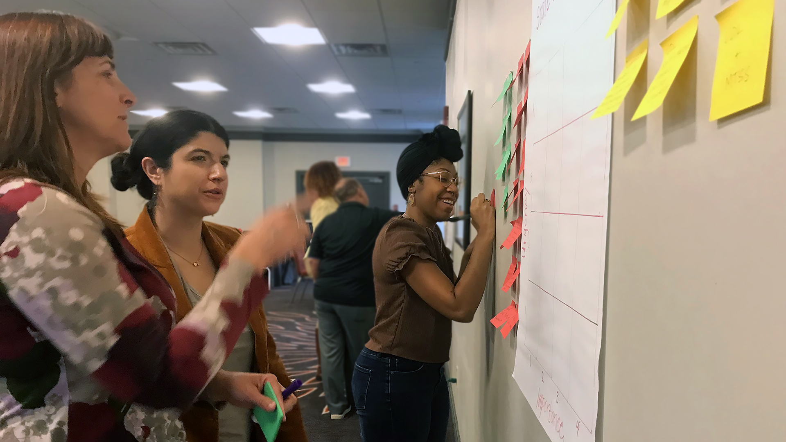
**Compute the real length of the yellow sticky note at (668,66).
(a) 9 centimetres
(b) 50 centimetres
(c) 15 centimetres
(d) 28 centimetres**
(a)

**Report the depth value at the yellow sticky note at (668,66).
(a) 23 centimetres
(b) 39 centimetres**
(b)

